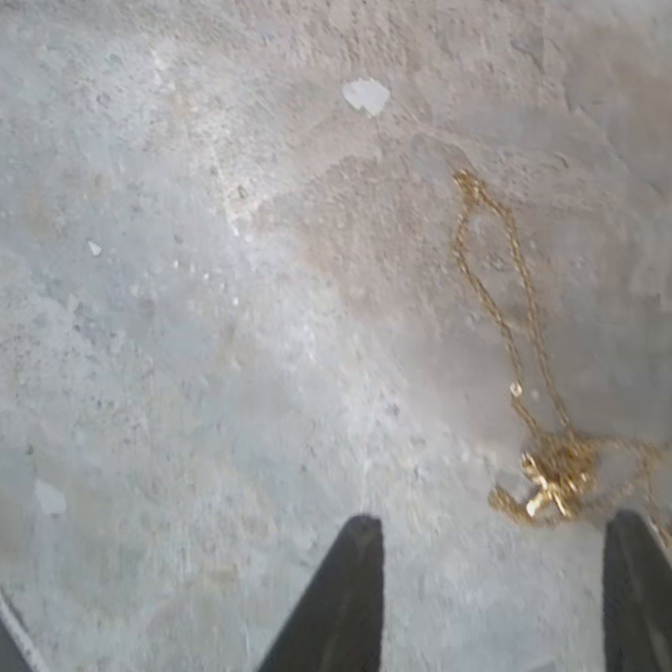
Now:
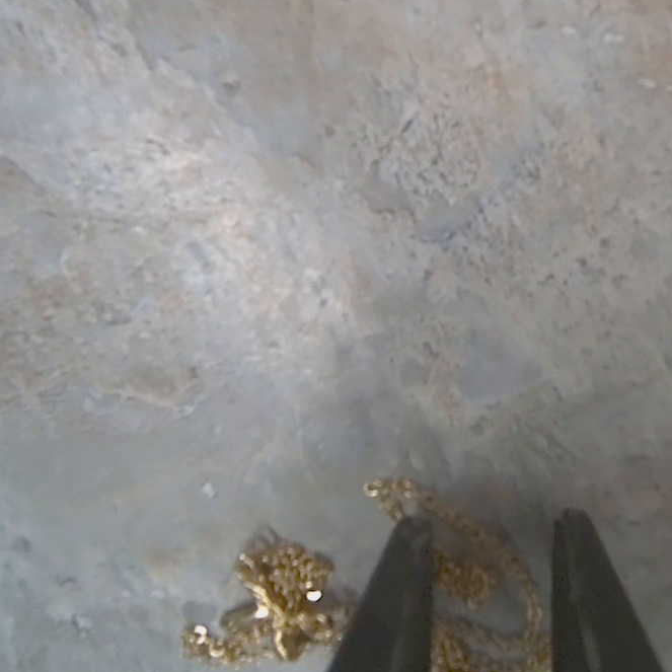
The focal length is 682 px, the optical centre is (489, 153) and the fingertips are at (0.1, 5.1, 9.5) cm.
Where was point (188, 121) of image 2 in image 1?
[585, 148]
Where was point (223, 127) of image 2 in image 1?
[608, 157]
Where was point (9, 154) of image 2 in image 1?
[460, 146]
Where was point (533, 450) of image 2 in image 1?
out of view
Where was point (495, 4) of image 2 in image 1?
out of view
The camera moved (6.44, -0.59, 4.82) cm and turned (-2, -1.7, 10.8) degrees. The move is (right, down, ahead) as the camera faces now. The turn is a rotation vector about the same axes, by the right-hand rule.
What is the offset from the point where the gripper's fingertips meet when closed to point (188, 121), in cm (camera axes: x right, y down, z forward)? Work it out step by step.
Match in image 1: (585, 148)
Lens distortion: small
Corrected for the turn = (585, 148) rotated by (2, 1.7, -10.8) degrees = (601, 104)
Shift in x = 601 − 188 = 413 px
Pixels from centre = 601 − 489 = 112 px
Depth = (focal length × move right − pixels from centre × move ahead) ÷ shift = (682 × 6.44 − 112 × 4.82) ÷ 413 = (4392.08 − 539.84) ÷ 413 = 3852.24 ÷ 413 = 9.3 cm
Right of the camera = (x − centre x) × depth ÷ focal length = (188 − 489) × 9.3 ÷ 682 = -4.1 cm
Down from the camera = (y − centre y) × depth ÷ focal length = (121 − 153) × 9.3 ÷ 682 = -0.4 cm
From the fingertips = (right, down, depth) − fingertips = (-4.1, -0.4, 9.3) − (0.1, 5.1, 9.5) = (-4.2, -5.5, -0.2) cm
Between the fingers? no
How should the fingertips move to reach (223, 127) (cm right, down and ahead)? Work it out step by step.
Match in image 1: (608, 157)
Lens distortion: small
Corrected for the turn = (608, 157) rotated by (2, 1.7, -10.8) degrees = (625, 109)
Shift in x = 625 − 223 = 402 px
Pixels from centre = 625 − 489 = 136 px
Depth = (focal length × move right − pixels from centre × move ahead) ÷ shift = (682 × 6.44 − 136 × 4.82) ÷ 402 = (4392.08 − 655.52) ÷ 402 = 3736.56 ÷ 402 = 9.3 cm
Right of the camera = (x − centre x) × depth ÷ focal length = (223 − 489) × 9.3 ÷ 682 = -3.6 cm
Down from the camera = (y − centre y) × depth ÷ focal length = (127 − 153) × 9.3 ÷ 682 = -0.4 cm
From the fingertips = (right, down, depth) − fingertips = (-3.6, -0.4, 9.3) − (0.1, 5.1, 9.5) = (-3.7, -5.5, -0.2) cm
Between the fingers? no
